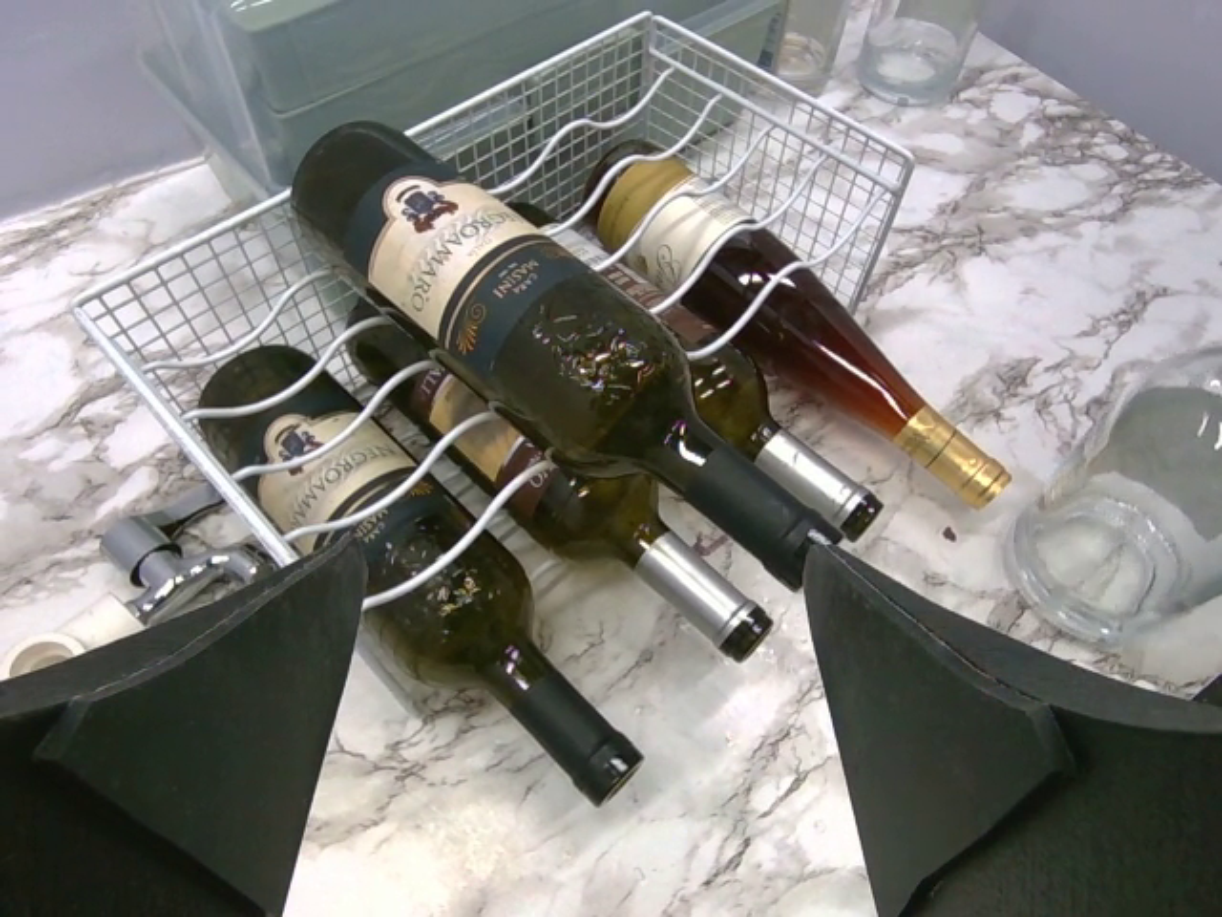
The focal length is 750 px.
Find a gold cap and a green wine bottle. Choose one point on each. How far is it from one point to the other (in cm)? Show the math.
Gold cap: pixel (927, 438), depth: about 42.8 cm
Green wine bottle: pixel (527, 325), depth: about 29.3 cm
Difference in the image plane: about 21.6 cm
Depth difference = 42.8 - 29.3 = 13.5 cm
Total distance = sqrt(difference in the image plane^2 + depth difference^2) = sqrt(21.6^2 + 13.5^2) = 25.5 cm
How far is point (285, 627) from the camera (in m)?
0.114
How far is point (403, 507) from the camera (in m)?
0.350
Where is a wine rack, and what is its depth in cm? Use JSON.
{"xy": [566, 119], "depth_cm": 47.2}
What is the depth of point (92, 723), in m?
0.072
